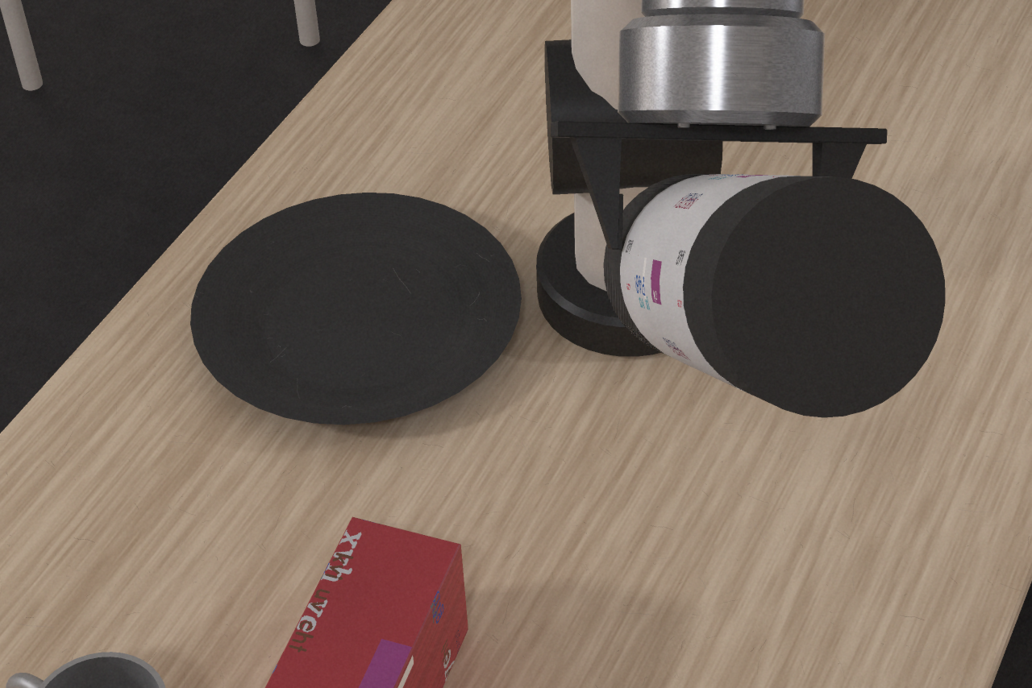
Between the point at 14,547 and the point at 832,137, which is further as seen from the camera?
the point at 14,547

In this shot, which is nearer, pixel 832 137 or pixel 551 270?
pixel 832 137

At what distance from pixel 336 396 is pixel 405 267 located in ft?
0.424

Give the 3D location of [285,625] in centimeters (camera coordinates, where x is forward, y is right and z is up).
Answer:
(107.7, -13.2, -16.2)

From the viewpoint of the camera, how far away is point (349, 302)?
1255 mm

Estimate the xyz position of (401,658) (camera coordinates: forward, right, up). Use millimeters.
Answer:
(962, -59, -161)

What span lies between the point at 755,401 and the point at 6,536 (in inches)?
18.45

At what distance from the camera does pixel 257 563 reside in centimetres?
110.9

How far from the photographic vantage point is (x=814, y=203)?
1.922ft

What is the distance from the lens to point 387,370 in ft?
3.968

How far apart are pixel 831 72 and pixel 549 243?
31.0 centimetres

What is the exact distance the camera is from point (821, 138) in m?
0.729

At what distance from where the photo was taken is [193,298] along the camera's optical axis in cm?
123.8

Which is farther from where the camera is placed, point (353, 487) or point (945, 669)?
point (353, 487)

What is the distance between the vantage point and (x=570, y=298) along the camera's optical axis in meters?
1.207

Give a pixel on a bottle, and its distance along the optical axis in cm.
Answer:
[781,286], 58.7 cm

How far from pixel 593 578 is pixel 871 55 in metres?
0.541

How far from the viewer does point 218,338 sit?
1218mm
